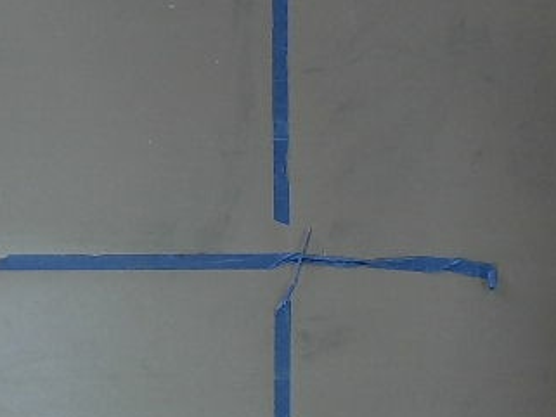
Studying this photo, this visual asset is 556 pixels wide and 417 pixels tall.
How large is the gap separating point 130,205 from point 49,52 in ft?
0.36

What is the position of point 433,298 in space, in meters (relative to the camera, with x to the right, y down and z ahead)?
(0.099, 0.057, 0.513)

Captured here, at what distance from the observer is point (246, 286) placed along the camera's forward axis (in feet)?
1.68

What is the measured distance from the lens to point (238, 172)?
51.2cm

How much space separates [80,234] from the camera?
511 millimetres

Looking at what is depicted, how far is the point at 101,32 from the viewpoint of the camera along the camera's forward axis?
51.1 cm

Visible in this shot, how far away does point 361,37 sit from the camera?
51.3 cm

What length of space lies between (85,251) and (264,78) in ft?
0.52

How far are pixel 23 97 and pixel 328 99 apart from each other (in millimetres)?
193

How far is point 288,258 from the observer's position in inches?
20.18

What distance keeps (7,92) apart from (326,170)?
8.18 inches

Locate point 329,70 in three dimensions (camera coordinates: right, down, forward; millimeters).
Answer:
(33, -87, 513)

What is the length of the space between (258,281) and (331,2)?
0.18m

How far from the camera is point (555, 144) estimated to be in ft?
1.69

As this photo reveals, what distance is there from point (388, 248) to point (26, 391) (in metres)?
0.25

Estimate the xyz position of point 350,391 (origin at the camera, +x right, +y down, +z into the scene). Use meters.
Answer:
(0.046, 0.117, 0.513)

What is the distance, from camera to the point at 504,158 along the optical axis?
0.51 meters

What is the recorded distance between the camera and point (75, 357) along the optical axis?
51.1 cm
